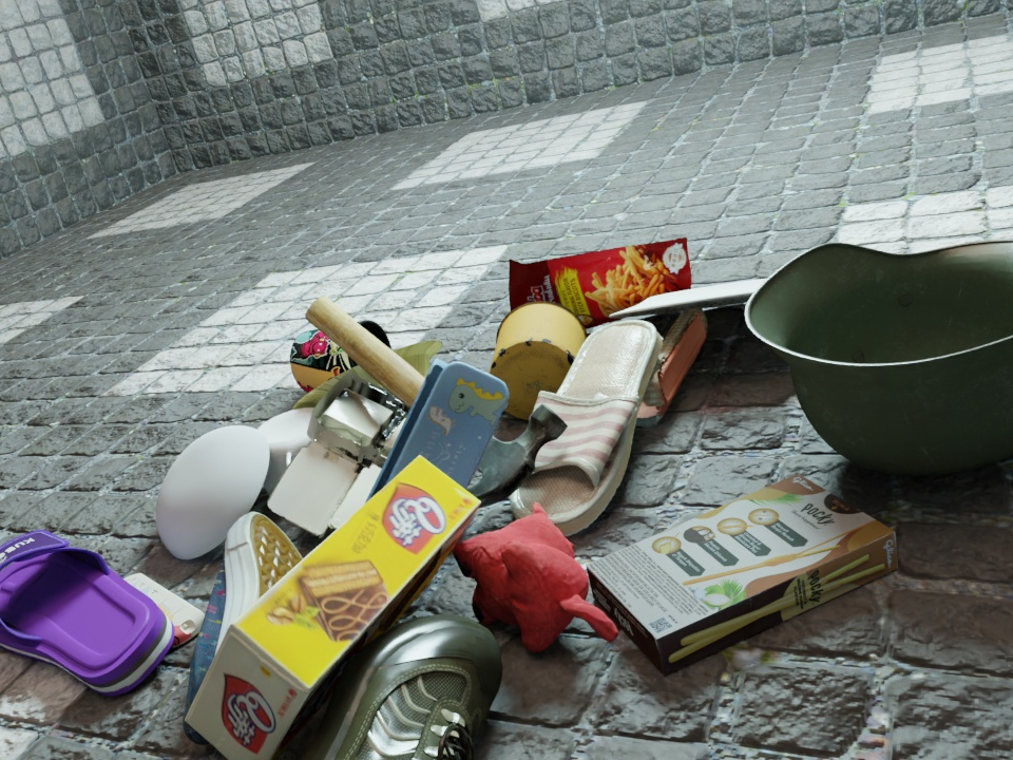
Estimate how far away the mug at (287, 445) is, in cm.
100.6
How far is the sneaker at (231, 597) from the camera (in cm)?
76.7
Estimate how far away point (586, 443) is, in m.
0.857
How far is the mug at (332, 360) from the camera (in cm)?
121.4
